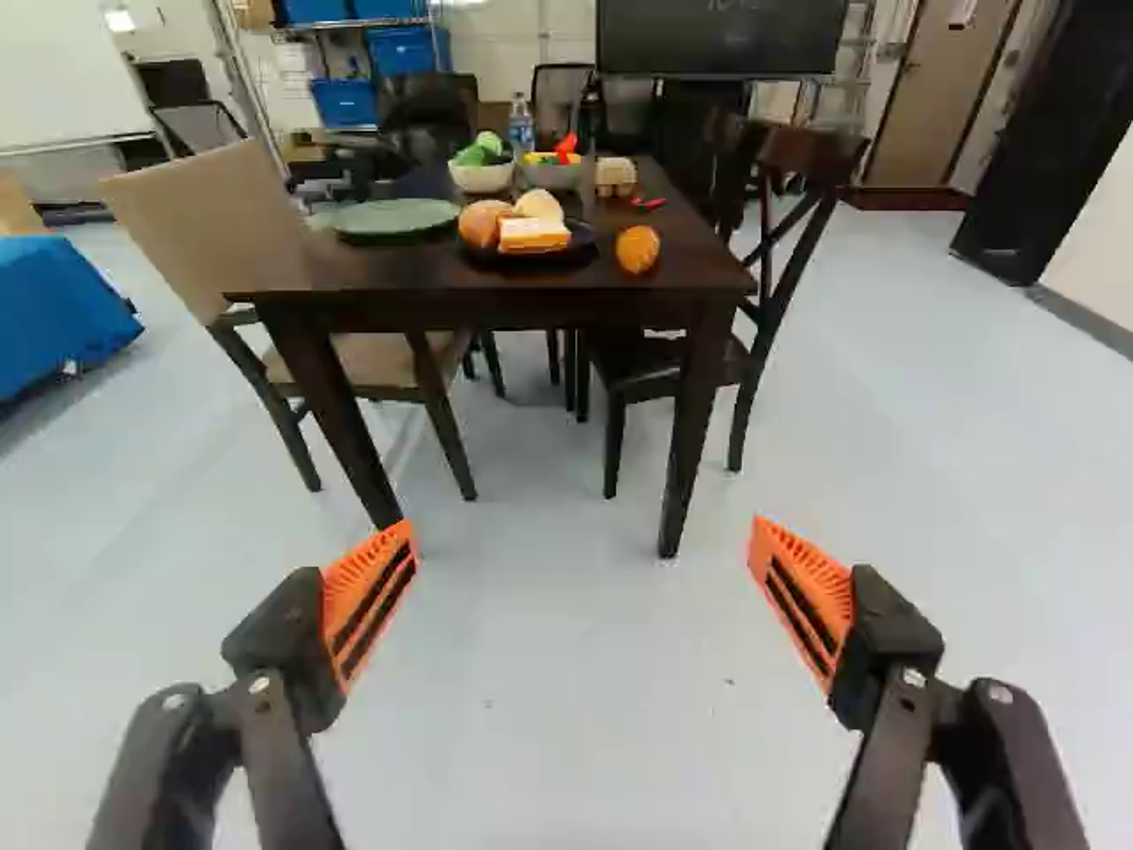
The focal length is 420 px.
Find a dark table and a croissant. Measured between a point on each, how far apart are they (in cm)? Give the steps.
Dark table: pixel (406, 273), depth ~ 65.4 cm
Croissant: pixel (638, 248), depth ~ 65.0 cm
Offset across the image ~ 36.1 cm
Depth offset = 65.4 - 65.0 = 0.4 cm
Straight-line distance = sqrt(offset across the image**2 + depth offset**2) = sqrt(36.1**2 + 0.4**2) = 36.1 cm
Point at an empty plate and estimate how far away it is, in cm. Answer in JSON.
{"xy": [395, 215], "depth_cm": 86.1}
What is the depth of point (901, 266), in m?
2.791
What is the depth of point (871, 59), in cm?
384.7
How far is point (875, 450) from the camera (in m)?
1.412
